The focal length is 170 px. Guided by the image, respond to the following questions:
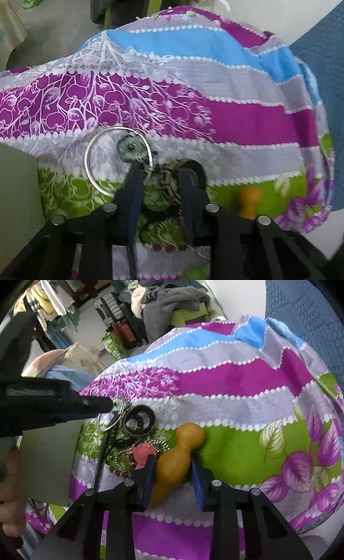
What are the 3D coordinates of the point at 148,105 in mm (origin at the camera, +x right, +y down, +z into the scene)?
(-25, -36, 181)

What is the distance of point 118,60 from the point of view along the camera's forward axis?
0.163 metres

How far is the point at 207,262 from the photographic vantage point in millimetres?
154

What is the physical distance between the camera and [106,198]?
0.140 m

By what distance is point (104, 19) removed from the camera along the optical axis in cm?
60.9

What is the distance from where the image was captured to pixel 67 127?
0.476 feet

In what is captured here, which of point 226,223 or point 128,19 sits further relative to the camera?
point 128,19

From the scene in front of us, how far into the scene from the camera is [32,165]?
0.388 feet

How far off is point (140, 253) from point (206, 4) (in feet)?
1.815

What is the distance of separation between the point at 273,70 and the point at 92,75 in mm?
291

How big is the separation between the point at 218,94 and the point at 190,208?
171 mm

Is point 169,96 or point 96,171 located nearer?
point 96,171

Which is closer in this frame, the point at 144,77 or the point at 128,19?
the point at 144,77

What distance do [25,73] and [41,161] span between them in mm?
119

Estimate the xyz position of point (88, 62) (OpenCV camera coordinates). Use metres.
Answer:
(-0.085, -0.079, 0.151)

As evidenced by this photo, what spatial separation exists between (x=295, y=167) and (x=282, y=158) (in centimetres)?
3.0

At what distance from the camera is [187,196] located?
95 millimetres

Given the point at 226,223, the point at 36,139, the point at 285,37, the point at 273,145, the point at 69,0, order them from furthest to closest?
the point at 69,0
the point at 285,37
the point at 273,145
the point at 36,139
the point at 226,223

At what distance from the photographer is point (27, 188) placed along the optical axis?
0.102 meters

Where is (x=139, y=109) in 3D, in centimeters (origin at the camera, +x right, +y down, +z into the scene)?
(-3.4, -3.1, 17.5)

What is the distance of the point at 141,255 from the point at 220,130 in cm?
16.3

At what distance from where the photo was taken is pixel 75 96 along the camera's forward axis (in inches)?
6.03

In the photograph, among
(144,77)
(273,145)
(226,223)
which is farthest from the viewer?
(273,145)
